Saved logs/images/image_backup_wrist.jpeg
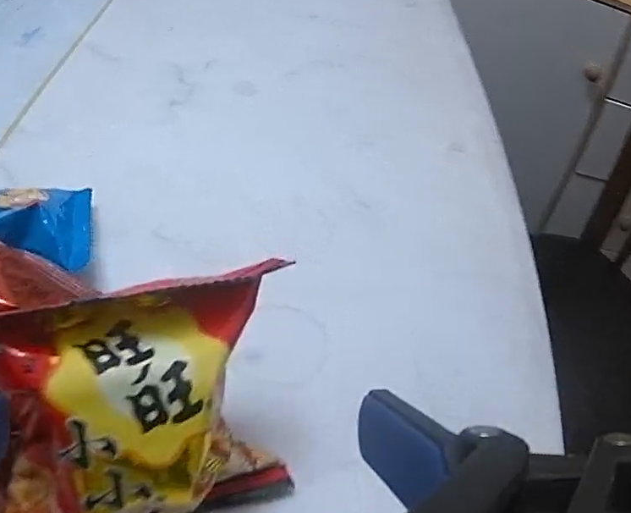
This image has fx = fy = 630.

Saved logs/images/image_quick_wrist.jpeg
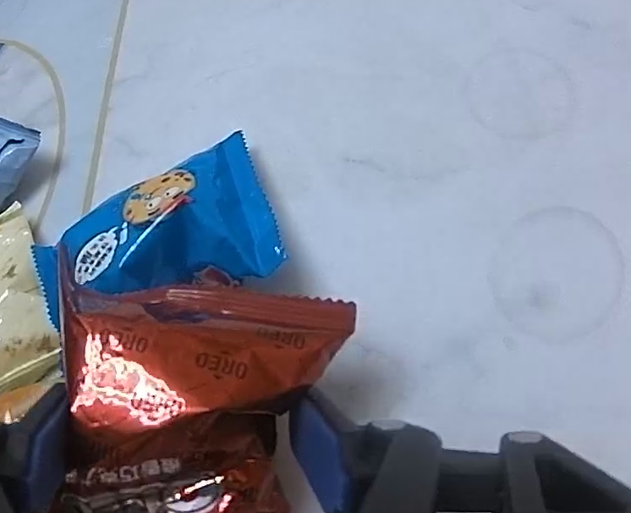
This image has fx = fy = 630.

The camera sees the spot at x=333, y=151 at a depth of 9.0 inches.
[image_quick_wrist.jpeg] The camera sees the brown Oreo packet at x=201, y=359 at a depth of 5.0 inches.
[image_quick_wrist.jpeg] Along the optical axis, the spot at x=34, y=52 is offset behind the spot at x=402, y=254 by 4.1 inches.
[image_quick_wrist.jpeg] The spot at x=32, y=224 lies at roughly 9.7 inches from the camera.
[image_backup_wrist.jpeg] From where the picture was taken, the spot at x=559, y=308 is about 30.7 inches away.
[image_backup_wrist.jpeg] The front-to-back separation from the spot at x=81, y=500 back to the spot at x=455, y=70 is 13.2 inches.
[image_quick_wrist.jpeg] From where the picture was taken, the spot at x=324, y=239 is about 8.3 inches away.
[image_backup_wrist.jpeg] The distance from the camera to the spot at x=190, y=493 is 6.6 inches.
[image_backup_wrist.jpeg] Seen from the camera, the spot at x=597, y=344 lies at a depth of 29.2 inches.
